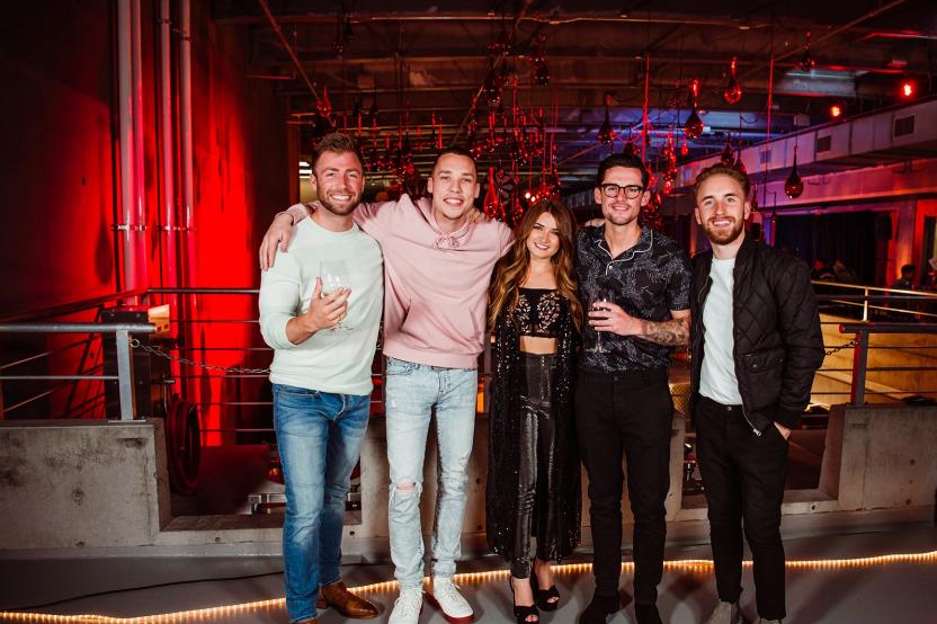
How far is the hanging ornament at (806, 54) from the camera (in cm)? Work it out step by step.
Edge pixels: (810, 33), (801, 70)
Physical size ≈ 29.8 cm
Size in the image = √((810 - 801)² + (70 - 33)²) = 38 px
Focal length ≈ 750 px
Distance = focal length · physical size / size in the image = 750 · 29.8 / 38 = 588.2 cm
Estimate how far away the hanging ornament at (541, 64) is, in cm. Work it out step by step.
Edge pixels: (540, 35), (542, 87)
Physical size ≈ 39.0 cm
Size in the image = √((542 - 540)² + (87 - 35)²) = 52 px
Distance = focal length · physical size / size in the image = 750 · 39.0 / 52 = 562.5 cm
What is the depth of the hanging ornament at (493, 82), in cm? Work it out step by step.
Edge pixels: (500, 66), (492, 106)
Physical size ≈ 32.0 cm
Size in the image = √((500 - 492)² + (106 - 66)²) = 41 px
Distance = focal length · physical size / size in the image = 750 · 32.0 / 41 = 585.4 cm
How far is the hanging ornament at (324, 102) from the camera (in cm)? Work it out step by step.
Edge pixels: (322, 86), (329, 117)
Physical size ≈ 33.3 cm
Size in the image = √((329 - 322)² + (117 - 86)²) = 32 px
Distance = focal length · physical size / size in the image = 750 · 33.3 / 32 = 780.5 cm
